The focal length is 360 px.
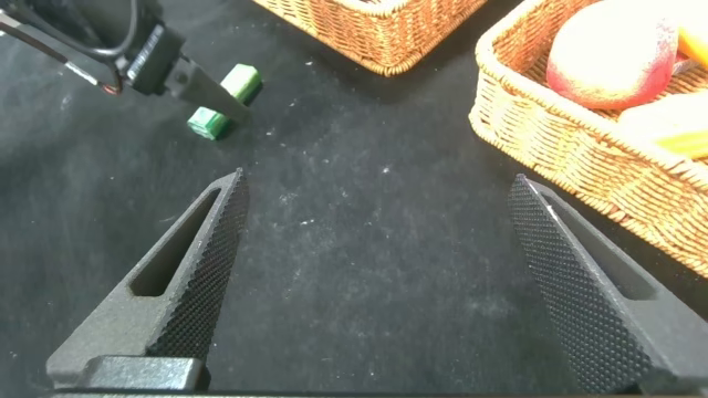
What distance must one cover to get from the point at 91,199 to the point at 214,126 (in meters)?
0.14

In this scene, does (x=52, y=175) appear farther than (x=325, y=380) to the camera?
Yes

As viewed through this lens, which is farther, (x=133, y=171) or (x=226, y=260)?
(x=133, y=171)

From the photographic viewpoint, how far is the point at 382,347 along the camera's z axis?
0.22 metres

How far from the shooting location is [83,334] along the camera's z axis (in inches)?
2.77

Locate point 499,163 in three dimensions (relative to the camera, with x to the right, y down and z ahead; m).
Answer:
(0.110, -0.030, 0.267)

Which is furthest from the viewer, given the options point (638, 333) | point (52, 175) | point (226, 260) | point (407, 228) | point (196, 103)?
point (52, 175)

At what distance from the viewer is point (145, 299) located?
7.7 cm

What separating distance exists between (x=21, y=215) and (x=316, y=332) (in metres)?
0.33

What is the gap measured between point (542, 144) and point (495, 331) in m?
0.12

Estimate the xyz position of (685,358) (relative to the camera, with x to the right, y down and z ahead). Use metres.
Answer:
(0.060, 0.028, 0.064)

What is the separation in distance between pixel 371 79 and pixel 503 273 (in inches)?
8.33

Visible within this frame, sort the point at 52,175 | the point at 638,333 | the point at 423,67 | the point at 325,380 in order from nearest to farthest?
the point at 638,333, the point at 325,380, the point at 423,67, the point at 52,175

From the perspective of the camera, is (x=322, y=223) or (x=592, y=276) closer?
(x=592, y=276)

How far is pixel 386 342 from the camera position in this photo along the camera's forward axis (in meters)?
0.22

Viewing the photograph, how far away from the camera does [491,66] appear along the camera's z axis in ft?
0.74

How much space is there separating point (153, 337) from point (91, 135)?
40.9 centimetres

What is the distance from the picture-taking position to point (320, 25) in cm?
36.1

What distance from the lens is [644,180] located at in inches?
7.59

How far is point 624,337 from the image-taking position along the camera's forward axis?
0.227ft

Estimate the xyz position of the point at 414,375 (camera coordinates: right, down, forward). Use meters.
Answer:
(0.037, 0.102, 0.211)

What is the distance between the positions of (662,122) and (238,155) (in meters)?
0.31

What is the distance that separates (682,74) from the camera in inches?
10.39
